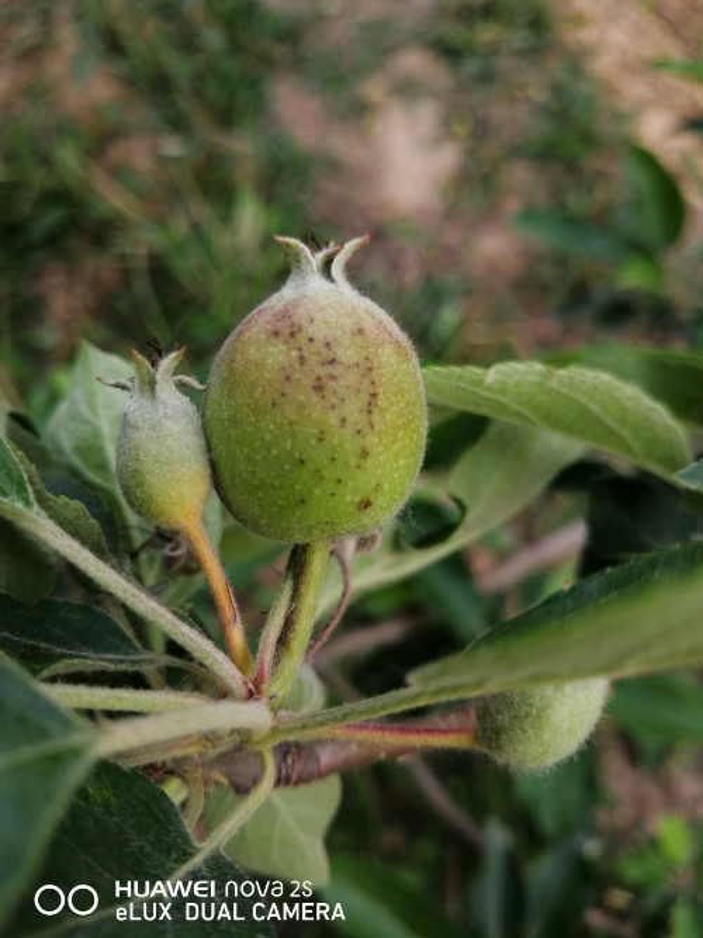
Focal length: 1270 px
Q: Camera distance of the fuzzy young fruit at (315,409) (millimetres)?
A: Around 129 mm.
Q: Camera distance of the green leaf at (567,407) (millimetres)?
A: Around 159 mm.
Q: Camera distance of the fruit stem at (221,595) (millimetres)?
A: Around 141 mm.
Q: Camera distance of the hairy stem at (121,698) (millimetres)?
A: Around 125 mm.
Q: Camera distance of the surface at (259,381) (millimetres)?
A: Around 130 mm.
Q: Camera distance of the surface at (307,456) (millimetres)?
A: Around 130 mm.
